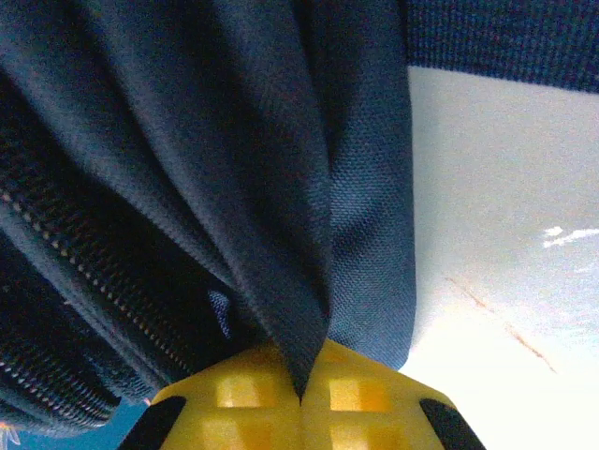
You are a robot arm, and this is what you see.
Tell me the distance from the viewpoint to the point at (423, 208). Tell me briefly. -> From where the picture was taken, the point at (423, 208) is about 97 mm away.
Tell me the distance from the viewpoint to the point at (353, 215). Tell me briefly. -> From where the picture was taken, the point at (353, 215) is about 88 mm away.
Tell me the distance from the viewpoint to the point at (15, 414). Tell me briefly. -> From where the picture was taken, the point at (15, 414) is about 89 mm away.
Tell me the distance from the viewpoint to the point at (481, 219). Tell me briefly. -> From where the picture was taken, the point at (481, 219) is about 86 mm away.
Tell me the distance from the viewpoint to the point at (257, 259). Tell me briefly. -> From where the picture was taken, the point at (257, 259) is about 76 mm away.
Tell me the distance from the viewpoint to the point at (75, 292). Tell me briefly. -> From where the picture was taken, the point at (75, 292) is about 73 mm away.
